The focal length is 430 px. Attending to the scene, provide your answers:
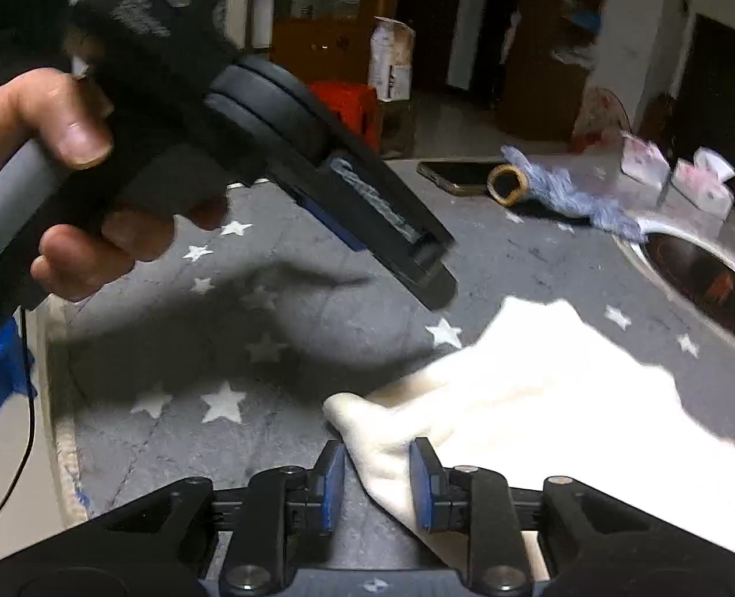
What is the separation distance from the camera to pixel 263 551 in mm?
59

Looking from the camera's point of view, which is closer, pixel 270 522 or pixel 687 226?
pixel 270 522

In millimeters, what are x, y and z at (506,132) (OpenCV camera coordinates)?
(1227, -1519, 3560)

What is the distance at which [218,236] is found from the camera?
0.306 m

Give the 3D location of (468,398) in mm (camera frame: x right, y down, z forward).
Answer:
(44, 43, 182)

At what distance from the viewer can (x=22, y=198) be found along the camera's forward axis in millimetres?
102

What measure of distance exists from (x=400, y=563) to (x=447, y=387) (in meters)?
0.081

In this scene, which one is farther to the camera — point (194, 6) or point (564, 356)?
point (564, 356)

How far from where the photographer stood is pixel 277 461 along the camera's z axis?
16.6 cm

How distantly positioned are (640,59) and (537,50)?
3.409 feet

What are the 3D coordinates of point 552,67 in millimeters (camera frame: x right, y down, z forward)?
(1595, -2090, 3181)

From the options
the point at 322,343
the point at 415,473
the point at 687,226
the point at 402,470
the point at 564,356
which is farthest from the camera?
the point at 687,226

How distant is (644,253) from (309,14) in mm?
2187

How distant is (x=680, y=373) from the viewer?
0.782 ft

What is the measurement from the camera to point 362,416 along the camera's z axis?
0.159 metres

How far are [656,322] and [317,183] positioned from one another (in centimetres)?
29.6

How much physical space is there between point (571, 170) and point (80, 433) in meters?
0.660

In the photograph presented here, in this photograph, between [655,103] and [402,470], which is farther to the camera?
[655,103]

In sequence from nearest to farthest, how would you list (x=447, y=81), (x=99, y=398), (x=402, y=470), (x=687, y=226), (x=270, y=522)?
(x=270, y=522), (x=402, y=470), (x=99, y=398), (x=687, y=226), (x=447, y=81)

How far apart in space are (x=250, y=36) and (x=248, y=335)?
5.345ft

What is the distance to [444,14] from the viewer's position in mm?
3956

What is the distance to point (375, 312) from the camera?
252 mm

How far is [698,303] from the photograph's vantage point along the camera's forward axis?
0.328 metres
